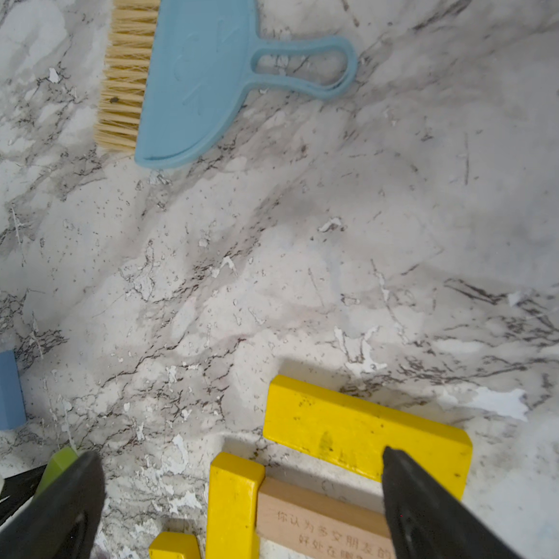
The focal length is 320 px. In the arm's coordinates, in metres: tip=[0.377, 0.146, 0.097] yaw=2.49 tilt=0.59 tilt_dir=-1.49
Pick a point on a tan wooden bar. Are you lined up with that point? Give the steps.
Tan wooden bar: pixel (320, 531)
Spot straight below the gripper: (298, 389)
Error right in the image ≈ 0.011 m
Error up in the image ≈ -0.069 m
Image right, in the arm's axes = (cos(yaw), sin(yaw)) = (cos(2.49), sin(2.49)) = (-0.795, 0.606)
Image up, in the arm's axes = (-sin(yaw), cos(yaw)) = (-0.606, -0.795)
Move = error right · image right + error up · image up = 0.011 · (-0.795, 0.606) + (-0.069) · (-0.606, -0.795) = (0.033, 0.062) m
New position = tip + move = (0.377, 0.146) + (0.033, 0.062) = (0.410, 0.208) m
Distance to move = √(0.033² + 0.062²) = 0.070 m
Lined up (within 0.02 m)? 0.070 ≥ 0.02, so no
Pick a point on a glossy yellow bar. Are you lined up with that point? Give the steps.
Glossy yellow bar: pixel (365, 435)
Spot straight below the gripper: (298, 389)
Error right in the image ≈ 0.032 m
Error up in the image ≈ -0.017 m
Image right, in the arm's axes = (cos(yaw), sin(yaw)) = (cos(2.49), sin(2.49)) = (-0.795, 0.606)
Image up, in the arm's axes = (-sin(yaw), cos(yaw)) = (-0.606, -0.795)
Move = error right · image right + error up · image up = 0.032 · (-0.795, 0.606) + (-0.017) · (-0.606, -0.795) = (-0.015, 0.033) m
New position = tip + move = (0.377, 0.146) + (-0.015, 0.033) = (0.362, 0.179) m
Distance to move = √((-0.015)² + 0.033²) = 0.036 m
Lined up (within 0.02 m)? 0.036 ≥ 0.02, so no
